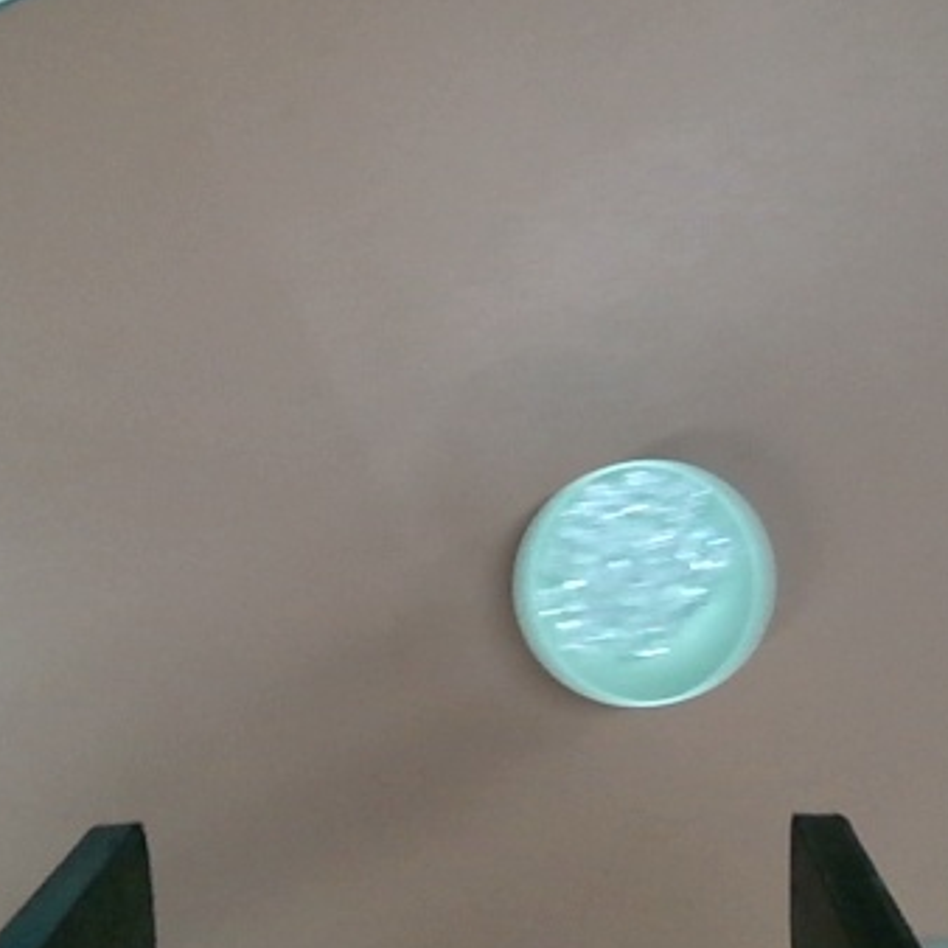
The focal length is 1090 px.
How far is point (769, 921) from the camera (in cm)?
65.3
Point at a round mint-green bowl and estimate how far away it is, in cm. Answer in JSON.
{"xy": [716, 640], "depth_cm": 60.2}
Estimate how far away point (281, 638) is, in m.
0.64
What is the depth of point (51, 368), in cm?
62.7
